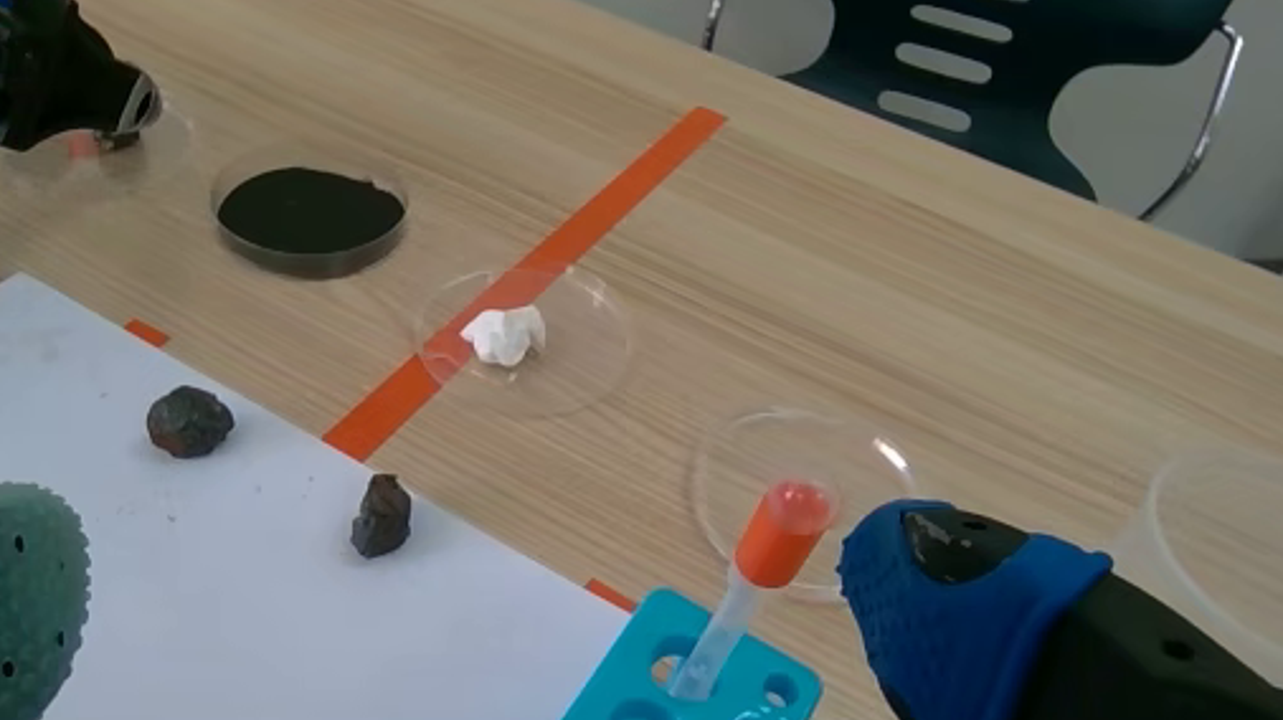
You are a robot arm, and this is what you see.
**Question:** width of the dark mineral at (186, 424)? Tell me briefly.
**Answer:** The true width of the dark mineral at (186, 424) is 2.6 cm.

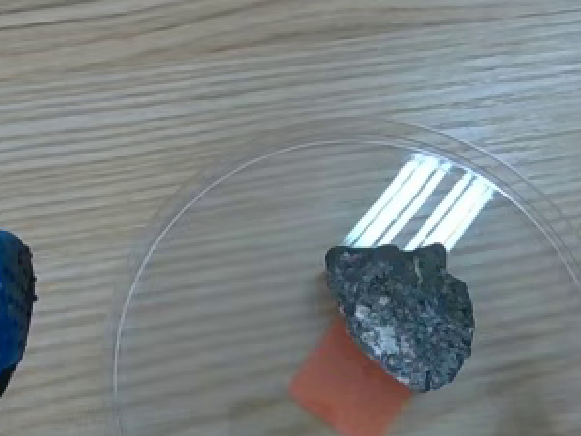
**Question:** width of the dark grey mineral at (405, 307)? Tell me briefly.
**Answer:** The true width of the dark grey mineral at (405, 307) is 2.3 cm.

